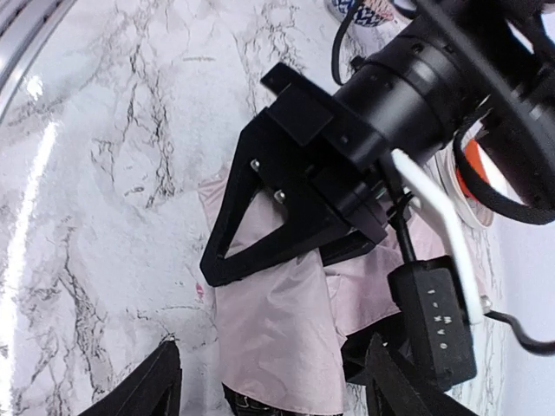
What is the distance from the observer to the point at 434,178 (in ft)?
1.199

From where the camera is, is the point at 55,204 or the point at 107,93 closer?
the point at 55,204

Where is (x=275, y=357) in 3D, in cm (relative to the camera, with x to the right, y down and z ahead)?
(0.2, 6.7, 12.1)

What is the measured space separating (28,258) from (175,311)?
89mm

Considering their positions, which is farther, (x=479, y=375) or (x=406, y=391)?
(x=479, y=375)

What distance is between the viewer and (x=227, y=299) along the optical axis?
14.5 centimetres

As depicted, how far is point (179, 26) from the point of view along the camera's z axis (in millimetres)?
217

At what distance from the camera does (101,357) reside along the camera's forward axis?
0.415ft

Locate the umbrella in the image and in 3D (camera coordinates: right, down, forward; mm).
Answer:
[277,338], at (3, 58, 123)

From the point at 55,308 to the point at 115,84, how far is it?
147mm

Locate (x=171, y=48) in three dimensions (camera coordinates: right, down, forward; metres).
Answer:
(-0.079, -0.126, 0.206)

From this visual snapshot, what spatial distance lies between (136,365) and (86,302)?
0.043 metres

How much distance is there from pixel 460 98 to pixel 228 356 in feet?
0.536

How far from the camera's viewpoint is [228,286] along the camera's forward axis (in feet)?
0.480

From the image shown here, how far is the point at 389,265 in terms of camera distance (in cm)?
17.4

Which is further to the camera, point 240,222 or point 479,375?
point 479,375

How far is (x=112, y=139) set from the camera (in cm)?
16.4

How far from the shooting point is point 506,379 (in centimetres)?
37.7
